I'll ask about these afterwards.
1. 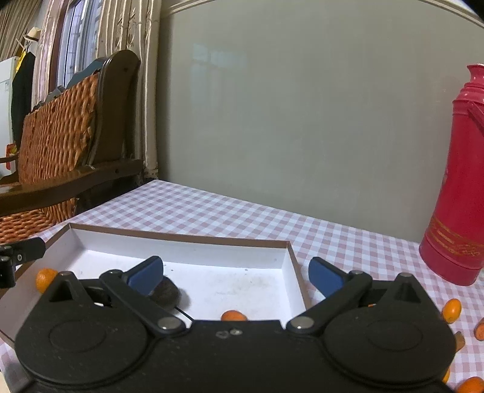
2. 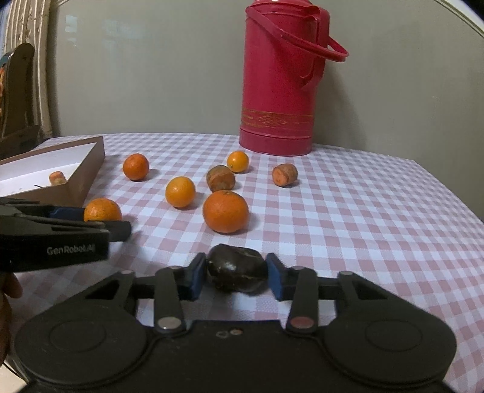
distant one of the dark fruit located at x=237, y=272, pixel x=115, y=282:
the dark fruit located at x=237, y=272
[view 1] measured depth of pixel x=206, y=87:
52cm
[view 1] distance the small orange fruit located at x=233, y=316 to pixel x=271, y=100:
43cm
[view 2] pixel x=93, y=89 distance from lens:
53cm
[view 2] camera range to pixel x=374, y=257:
18cm
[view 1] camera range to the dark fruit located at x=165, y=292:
21cm
